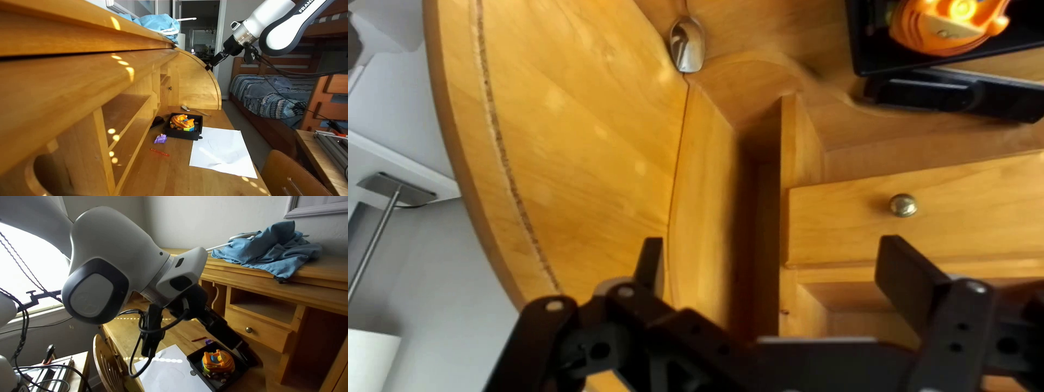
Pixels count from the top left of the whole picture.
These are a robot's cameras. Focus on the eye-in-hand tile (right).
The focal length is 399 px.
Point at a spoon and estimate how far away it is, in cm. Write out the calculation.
Pixel: (687, 46)
Opposite edges: (669, 44), (705, 44)
Apparent size = 705 - 669 = 36 px
True size ≈ 3.9 cm
Distance from the camera = focal length × true size / apparent size = 399 × 3.9 / 36 = 43.2 cm
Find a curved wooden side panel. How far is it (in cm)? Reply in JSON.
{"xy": [582, 136], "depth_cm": 32.1}
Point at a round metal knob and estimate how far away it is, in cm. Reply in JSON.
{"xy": [903, 204], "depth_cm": 32.3}
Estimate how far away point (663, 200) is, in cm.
40.1
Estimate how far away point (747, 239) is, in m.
0.537
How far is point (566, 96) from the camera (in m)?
0.314
